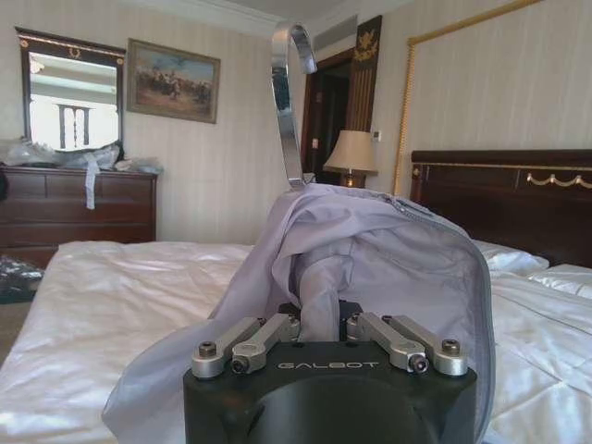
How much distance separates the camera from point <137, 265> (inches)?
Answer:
53.6 in.
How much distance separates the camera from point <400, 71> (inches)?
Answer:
108.6 in.
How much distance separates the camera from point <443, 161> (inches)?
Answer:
92.6 in.
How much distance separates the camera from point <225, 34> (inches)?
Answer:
139.6 in.
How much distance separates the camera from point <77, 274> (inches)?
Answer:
46.7 in.
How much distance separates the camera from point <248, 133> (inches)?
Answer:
150.9 in.
